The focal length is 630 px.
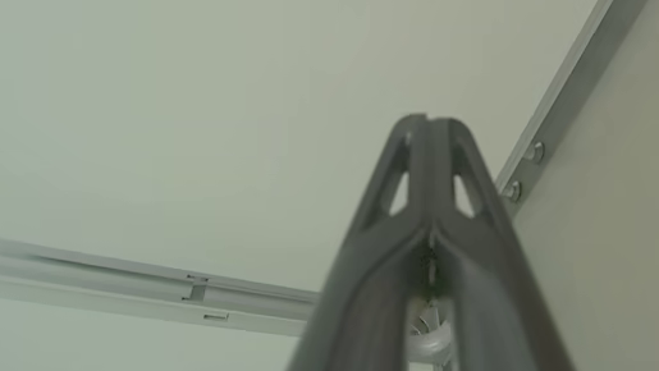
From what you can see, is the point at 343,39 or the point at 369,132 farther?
the point at 369,132

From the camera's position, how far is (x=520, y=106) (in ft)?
2.886

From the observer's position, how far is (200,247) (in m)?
1.099

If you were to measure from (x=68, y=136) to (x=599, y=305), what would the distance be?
77.1 centimetres

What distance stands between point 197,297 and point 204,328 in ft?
0.162

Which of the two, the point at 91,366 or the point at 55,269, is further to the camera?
the point at 55,269

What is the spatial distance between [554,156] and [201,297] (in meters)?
0.588

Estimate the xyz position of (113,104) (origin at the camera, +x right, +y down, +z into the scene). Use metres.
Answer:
(-0.297, -0.114, 0.906)

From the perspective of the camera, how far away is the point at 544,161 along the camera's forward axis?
1.001 m

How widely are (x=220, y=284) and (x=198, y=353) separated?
0.388ft

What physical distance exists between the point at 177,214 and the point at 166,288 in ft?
0.380

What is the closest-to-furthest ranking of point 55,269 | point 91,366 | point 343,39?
point 343,39
point 91,366
point 55,269

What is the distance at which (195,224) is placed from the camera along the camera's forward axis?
1.062 meters

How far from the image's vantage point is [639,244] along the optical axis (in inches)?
29.76

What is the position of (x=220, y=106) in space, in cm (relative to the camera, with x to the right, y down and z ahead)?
(-15.1, -11.1, 90.2)

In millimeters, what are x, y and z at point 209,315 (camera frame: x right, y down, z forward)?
(-171, 186, 989)

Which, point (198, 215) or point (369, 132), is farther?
point (198, 215)

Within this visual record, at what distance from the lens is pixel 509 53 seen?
819 mm

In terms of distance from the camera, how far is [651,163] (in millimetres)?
749

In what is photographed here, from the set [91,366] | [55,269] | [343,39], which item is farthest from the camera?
[55,269]

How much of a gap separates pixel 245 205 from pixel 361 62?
32.3cm

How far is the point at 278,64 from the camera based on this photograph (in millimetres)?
850

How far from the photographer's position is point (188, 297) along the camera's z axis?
99.7 centimetres
